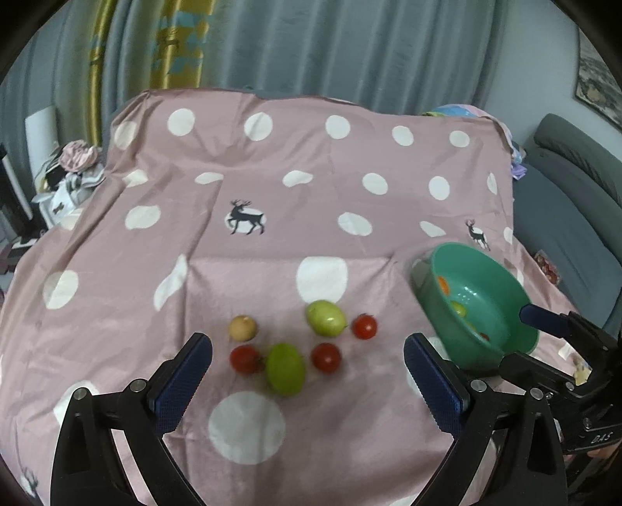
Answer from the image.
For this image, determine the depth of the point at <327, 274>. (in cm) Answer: About 30.0 cm.
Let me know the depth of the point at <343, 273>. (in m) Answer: Depth: 0.307 m.
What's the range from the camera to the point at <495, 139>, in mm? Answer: I'd say 507 mm.
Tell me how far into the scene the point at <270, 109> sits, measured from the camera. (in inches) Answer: I'd estimate 18.8 in.
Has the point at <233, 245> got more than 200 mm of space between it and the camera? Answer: Yes.
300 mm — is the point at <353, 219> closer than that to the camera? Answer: No.
